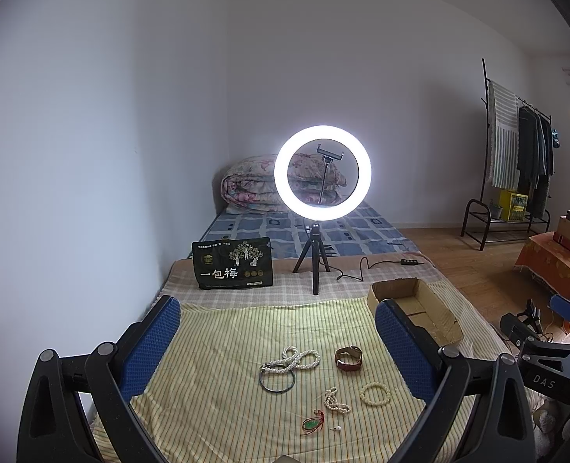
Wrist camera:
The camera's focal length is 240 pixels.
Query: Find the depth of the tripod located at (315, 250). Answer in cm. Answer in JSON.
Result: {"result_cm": 70.2}
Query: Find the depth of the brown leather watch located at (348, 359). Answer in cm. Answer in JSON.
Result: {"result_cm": 45.2}
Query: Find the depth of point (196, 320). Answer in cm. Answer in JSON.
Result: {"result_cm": 55.7}
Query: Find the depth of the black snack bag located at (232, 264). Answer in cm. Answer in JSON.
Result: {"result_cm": 69.3}
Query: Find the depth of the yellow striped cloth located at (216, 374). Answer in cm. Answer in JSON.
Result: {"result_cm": 41.0}
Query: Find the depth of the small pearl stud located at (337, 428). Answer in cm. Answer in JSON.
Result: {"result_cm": 30.0}
